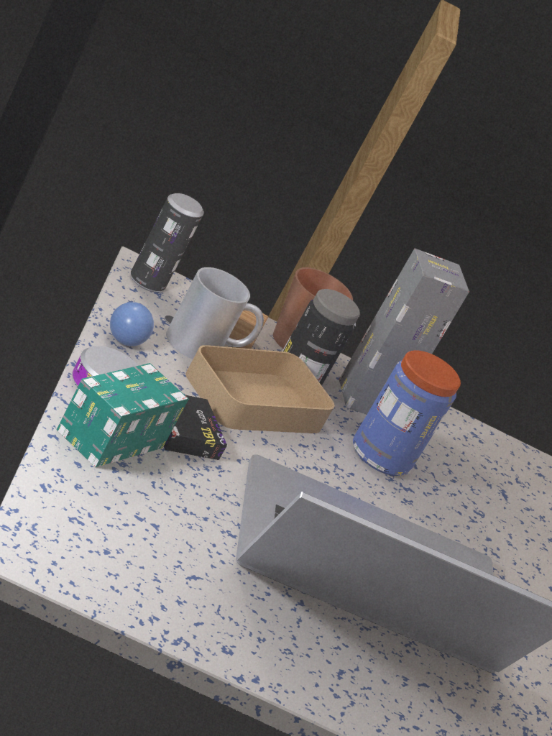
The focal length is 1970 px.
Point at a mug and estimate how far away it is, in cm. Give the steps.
Position in the image: (211, 313)
Endpoints: (181, 301), (254, 339)
Span in pixels = sqrt((254 - 181)^2 + (339 - 301)^2) = 82 px
True span: about 11.4 cm
Depth = focal length * true span / span in pixels = 1970 * 11.4 / 82 = 273.9 cm
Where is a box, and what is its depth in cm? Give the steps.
Position in the image: (121, 414)
Endpoints: (58, 431), (184, 395)
Span in pixels = sqrt((184 - 58)^2 + (431 - 395)^2) = 131 px
True span: about 15.7 cm
Depth = focal length * true span / span in pixels = 1970 * 15.7 / 131 = 236.1 cm
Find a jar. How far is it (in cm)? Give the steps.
Position in the image: (406, 413)
Endpoints: (373, 468), (439, 358)
Span in pixels = sqrt((439 - 373)^2 + (468 - 358)^2) = 128 px
True span: about 16.7 cm
Depth = focal length * true span / span in pixels = 1970 * 16.7 / 128 = 257.0 cm
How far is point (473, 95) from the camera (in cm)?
570.9
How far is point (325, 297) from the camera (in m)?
2.629
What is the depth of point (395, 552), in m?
2.119
